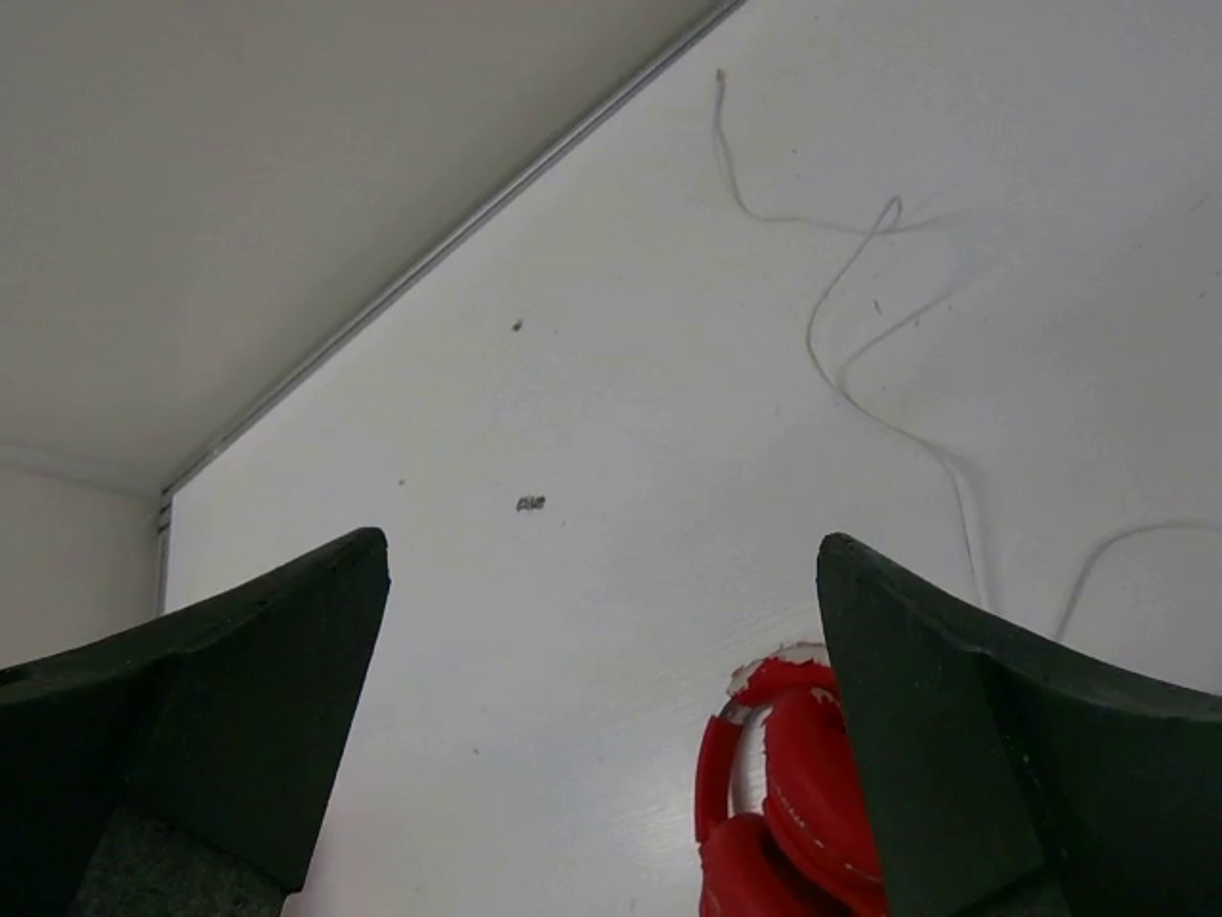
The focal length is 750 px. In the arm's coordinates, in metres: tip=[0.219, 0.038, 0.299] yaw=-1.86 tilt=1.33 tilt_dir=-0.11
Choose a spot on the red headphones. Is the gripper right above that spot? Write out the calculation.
Red headphones: pixel (791, 860)
Spot straight below the gripper: (968, 678)
Error right in the image ≈ -0.070 m
Error up in the image ≈ -0.078 m
Image right, in the arm's axes = (cos(yaw), sin(yaw)) = (cos(-1.86), sin(-1.86)) = (-0.285, -0.958)
Image up, in the arm's axes = (-sin(yaw), cos(yaw)) = (0.958, -0.285)
Move = error right * image right + error up * image up = -0.070 * (-0.285, -0.958) + (-0.078) * (0.958, -0.285) = (-0.055, 0.089) m
New position = tip + move = (0.219, 0.038) + (-0.055, 0.089) = (0.164, 0.127) m
Distance to move = sqrt((-0.055)^2 + 0.089^2) = 0.105 m
Lined up (within 0.02 m)? 0.105 >= 0.02, so no
